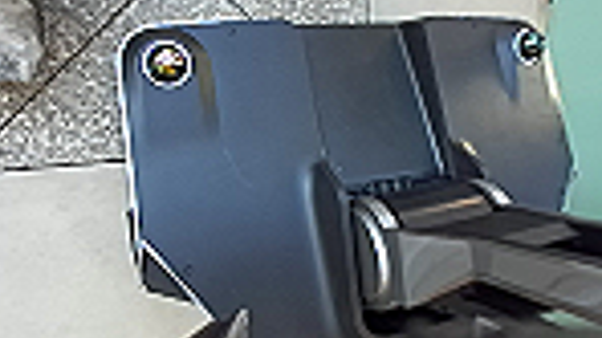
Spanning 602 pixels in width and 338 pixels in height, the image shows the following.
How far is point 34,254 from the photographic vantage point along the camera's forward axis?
650 millimetres

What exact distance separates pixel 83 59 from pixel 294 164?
0.48m

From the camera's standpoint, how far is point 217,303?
40.5 cm

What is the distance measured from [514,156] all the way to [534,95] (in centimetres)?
10.7

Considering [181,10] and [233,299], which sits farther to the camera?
[181,10]

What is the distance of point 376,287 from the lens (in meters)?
0.38

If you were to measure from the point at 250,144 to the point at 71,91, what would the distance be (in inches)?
16.83

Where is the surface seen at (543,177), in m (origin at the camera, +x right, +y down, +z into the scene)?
(0.364, 0.012, 0.560)

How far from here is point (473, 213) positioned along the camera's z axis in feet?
1.32

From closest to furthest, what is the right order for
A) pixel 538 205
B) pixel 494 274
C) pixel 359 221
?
pixel 494 274 → pixel 359 221 → pixel 538 205

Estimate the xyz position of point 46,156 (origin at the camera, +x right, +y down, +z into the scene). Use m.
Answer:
(-0.454, -0.022, 0.654)

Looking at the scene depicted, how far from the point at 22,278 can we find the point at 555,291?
776 mm

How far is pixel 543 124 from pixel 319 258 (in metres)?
0.41

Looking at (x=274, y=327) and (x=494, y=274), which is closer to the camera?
(x=494, y=274)

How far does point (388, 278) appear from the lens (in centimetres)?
37.1

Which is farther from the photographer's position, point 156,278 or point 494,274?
point 156,278

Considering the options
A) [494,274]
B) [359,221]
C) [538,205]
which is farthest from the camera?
[538,205]

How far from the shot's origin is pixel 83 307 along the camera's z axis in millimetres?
672

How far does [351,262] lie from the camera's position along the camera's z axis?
1.331ft

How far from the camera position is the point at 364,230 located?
0.39 metres

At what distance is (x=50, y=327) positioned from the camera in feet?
2.15

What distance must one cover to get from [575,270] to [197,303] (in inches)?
13.36

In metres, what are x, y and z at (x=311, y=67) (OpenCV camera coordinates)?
(0.014, -0.145, 0.522)
